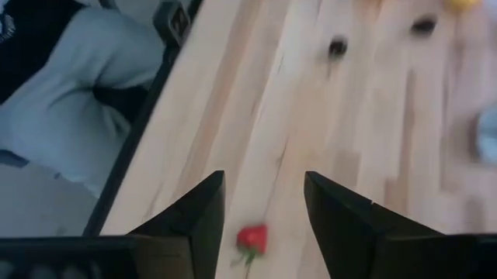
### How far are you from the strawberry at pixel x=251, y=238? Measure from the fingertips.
0.195 meters.

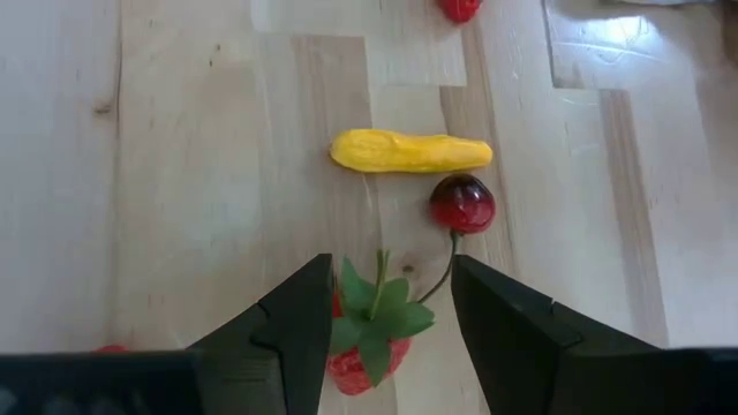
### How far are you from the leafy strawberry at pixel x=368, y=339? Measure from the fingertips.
0.024 meters.

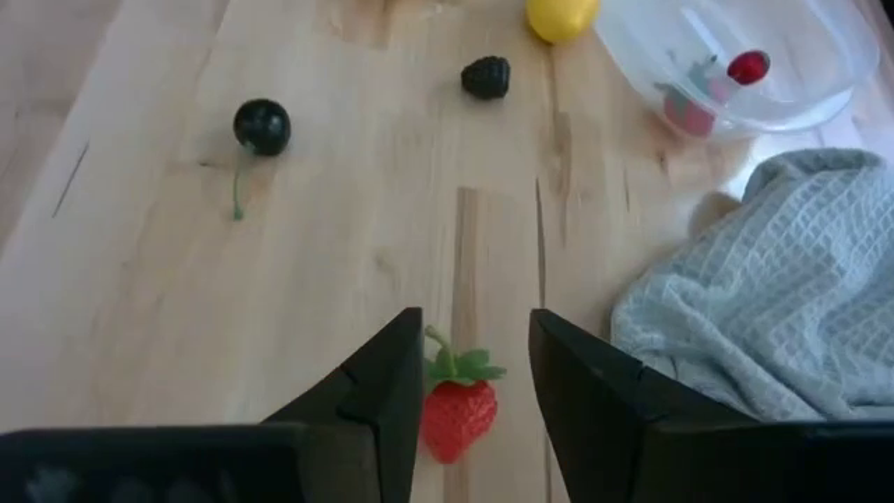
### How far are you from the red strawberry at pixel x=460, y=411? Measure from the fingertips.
0.067 meters.

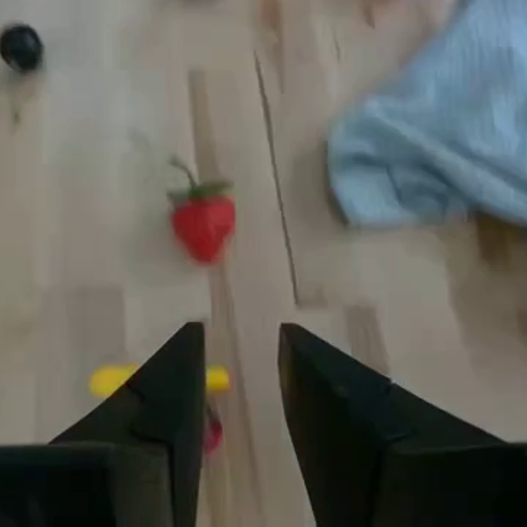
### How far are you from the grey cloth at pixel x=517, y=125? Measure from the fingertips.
0.242 meters.

